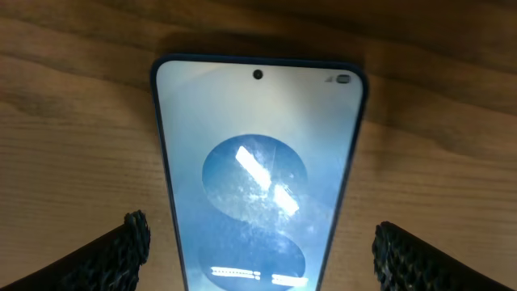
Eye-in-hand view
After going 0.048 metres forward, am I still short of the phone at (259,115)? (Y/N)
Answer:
N
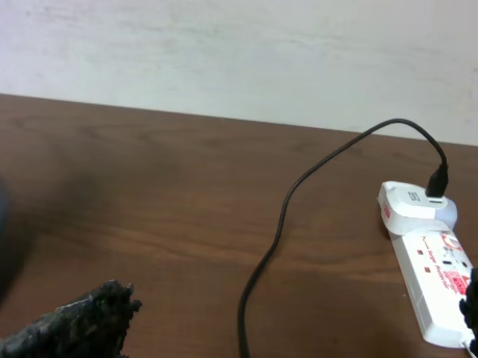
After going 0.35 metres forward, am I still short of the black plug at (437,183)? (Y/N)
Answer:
N
